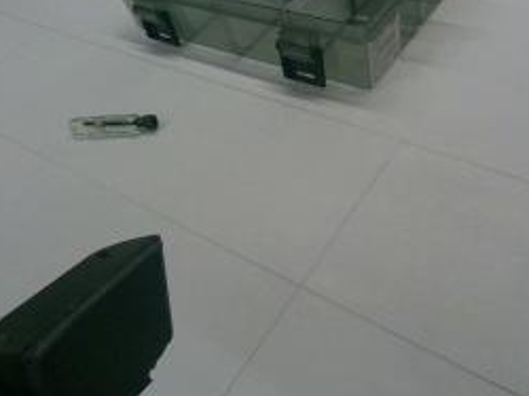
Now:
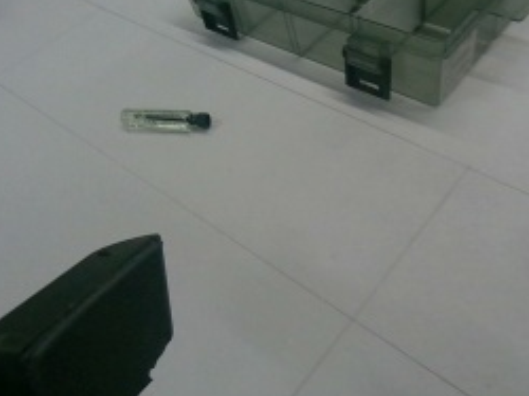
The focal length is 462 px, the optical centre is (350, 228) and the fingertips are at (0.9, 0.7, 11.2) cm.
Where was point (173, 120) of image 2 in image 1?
[120, 124]
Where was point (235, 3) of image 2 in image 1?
[174, 10]
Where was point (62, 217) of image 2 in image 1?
[18, 225]
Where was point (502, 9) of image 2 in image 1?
out of view
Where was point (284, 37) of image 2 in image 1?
[224, 39]
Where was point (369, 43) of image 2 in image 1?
[299, 34]
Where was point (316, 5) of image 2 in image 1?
[249, 4]
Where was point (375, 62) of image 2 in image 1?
[306, 52]
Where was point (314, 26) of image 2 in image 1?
[252, 26]
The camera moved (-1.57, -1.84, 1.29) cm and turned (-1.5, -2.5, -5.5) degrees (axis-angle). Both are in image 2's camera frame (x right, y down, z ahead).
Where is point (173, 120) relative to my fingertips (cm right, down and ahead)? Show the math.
Same point in image 1: (120, 124)
Lens distortion: small
Without the rotation = (120, 124) rotated by (1.5, 2.5, 5.5) degrees = (155, 93)
Disparity in y = 93 - 120 = -27 px
Pixels from centre = 93 - 228 = -135 px
Depth = (focal length × move down - pixels from centre × move ahead) / disparity = (462 × (-1.84) - (-135) × 1.29) / (-27) = (-850.08 - (-174.15)) / (-27) = -675.93 / (-27) = 25.0 cm
Right of the camera = (x - centre x) × depth / focal length = (173 - 350) × 25.0 / 462 = -9.6 cm
Down from the camera = (y - centre y) × depth / focal length = (120 - 228) × 25.0 / 462 = -5.8 cm
Offset = (right, down, depth) - fingertips = (-9.6, -5.8, 25.0) - (0.9, 0.7, 11.2) = (-10.5, -6.5, 13.8) cm
Between the fingers? no
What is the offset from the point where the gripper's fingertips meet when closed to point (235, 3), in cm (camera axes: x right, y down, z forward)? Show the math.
Same point in image 1: (174, 10)
Lens distortion: small
Without the rotation = (174, 10) rotated by (1.5, 2.5, 5.5) degrees = (217, -17)
Disparity in y = -17 - 3 = -20 px
Pixels from centre = -17 - 228 = -245 px
Depth = (focal length × move down - pixels from centre × move ahead) / disparity = (462 × (-1.84) - (-245) × 1.29) / (-20) = (-850.08 - (-316.05)) / (-20) = -534.03 / (-20) = 26.7 cm
Right of the camera = (x - centre x) × depth / focal length = (235 - 350) × 26.7 / 462 = -6.6 cm
Down from the camera = (y - centre y) × depth / focal length = (3 - 228) × 26.7 / 462 = -13.0 cm
Offset = (right, down, depth) - fingertips = (-6.6, -13.0, 26.7) - (0.9, 0.7, 11.2) = (-7.5, -13.7, 15.5) cm
Between the fingers? no
